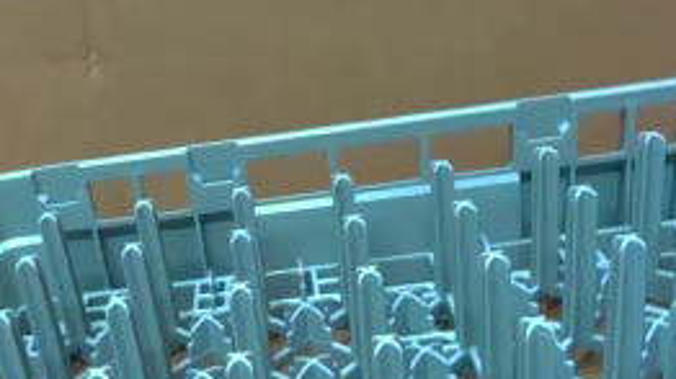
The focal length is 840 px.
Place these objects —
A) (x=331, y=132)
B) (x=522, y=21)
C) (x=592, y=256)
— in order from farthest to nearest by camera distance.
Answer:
(x=522, y=21) → (x=331, y=132) → (x=592, y=256)

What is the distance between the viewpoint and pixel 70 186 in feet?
1.570

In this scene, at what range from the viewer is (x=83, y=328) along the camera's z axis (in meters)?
0.472

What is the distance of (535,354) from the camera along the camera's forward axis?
324 mm

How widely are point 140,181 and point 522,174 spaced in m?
0.217

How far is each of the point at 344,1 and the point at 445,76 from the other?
8.7 centimetres

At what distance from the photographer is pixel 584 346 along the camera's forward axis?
0.446 m

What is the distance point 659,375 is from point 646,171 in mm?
125

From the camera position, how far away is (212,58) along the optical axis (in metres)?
0.585

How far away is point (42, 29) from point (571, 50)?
36.1cm

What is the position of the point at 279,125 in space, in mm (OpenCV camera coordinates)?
(-43, -46, 606)

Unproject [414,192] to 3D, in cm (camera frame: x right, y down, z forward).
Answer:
(4.1, 0.2, 49.7)

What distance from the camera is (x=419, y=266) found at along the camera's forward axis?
50.3 cm

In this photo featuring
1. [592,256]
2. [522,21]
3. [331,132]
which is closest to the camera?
[592,256]

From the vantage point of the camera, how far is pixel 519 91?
609 millimetres

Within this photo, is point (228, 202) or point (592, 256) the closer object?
point (592, 256)

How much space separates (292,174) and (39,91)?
193 mm

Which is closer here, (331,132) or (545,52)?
(331,132)

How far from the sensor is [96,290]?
0.493m

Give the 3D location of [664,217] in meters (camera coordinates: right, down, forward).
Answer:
(0.180, 0.017, 0.507)

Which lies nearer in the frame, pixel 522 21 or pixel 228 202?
pixel 228 202

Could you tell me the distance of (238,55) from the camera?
23.07 inches

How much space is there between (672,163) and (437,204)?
0.433ft
